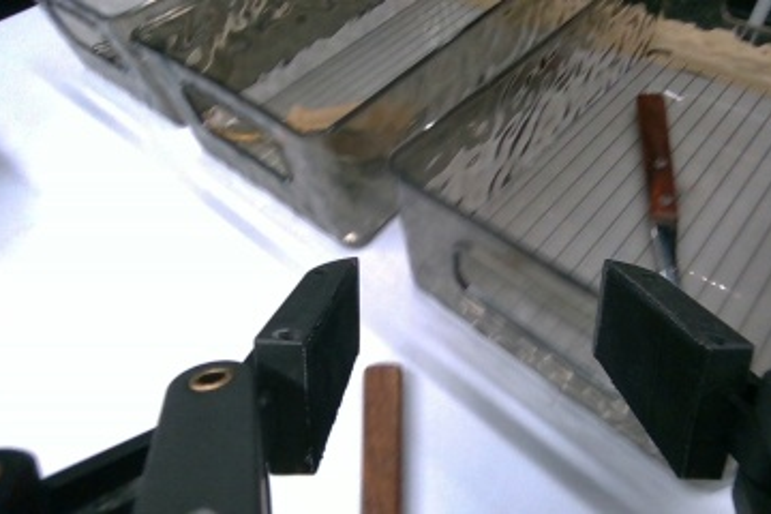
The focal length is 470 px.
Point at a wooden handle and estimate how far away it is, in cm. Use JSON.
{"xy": [382, 435], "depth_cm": 17.5}
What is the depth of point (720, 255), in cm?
22.1
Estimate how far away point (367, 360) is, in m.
0.206
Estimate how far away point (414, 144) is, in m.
0.173
